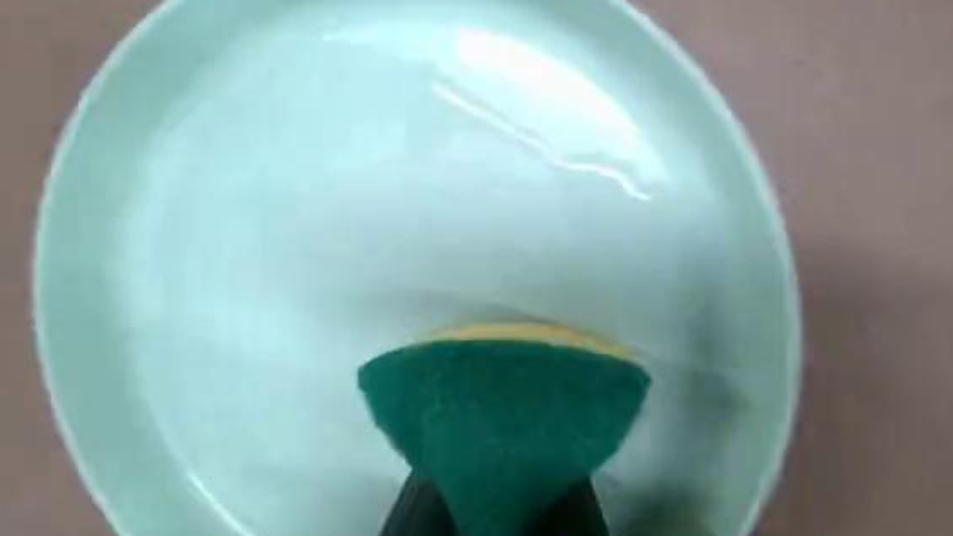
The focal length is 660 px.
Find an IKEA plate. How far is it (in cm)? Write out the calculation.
Position in the image: (380, 136)
Edge pixels: (36, 262), (786, 250)
Size in the image = √((786 − 36)² + (262 − 250)²) = 750 px
True size ≈ 17.7 cm
Distance = focal length × true size ÷ size in the image = 660 × 17.7 ÷ 750 = 15.6 cm
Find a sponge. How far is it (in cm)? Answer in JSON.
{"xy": [504, 414], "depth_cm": 12.5}
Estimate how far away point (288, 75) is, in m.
0.159
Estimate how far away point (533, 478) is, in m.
0.123
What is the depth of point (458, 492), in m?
0.121
